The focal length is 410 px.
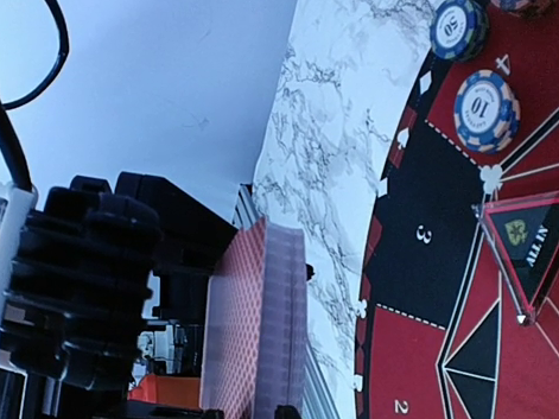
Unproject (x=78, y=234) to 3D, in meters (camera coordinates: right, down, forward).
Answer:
(-0.033, 0.004, 0.062)

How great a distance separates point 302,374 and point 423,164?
0.189 metres

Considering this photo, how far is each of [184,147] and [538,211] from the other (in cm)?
54.9

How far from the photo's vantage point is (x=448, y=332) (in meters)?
0.220

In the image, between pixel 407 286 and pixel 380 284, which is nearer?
pixel 407 286

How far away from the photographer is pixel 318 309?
38.5 cm

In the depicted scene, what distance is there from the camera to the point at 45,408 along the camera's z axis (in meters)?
0.113

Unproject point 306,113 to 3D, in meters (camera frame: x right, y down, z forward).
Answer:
(0.031, -0.107, 0.448)

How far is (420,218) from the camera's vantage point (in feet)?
0.840

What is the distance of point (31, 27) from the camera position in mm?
454

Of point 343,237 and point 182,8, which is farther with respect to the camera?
point 182,8

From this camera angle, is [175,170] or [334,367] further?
[175,170]

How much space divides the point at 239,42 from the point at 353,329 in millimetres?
420

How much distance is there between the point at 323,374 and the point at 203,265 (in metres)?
0.252

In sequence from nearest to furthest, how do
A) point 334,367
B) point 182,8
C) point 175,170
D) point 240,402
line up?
1. point 240,402
2. point 334,367
3. point 182,8
4. point 175,170

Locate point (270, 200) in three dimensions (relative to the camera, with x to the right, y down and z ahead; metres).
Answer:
(-0.013, -0.013, 0.545)

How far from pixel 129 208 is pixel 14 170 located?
3.1 cm

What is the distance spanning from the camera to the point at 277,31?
0.551 meters

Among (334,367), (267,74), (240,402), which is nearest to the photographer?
(240,402)

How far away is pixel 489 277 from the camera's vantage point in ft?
0.642

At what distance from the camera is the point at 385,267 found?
0.288m

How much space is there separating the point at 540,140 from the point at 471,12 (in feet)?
0.269

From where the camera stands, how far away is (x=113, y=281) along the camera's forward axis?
0.060m
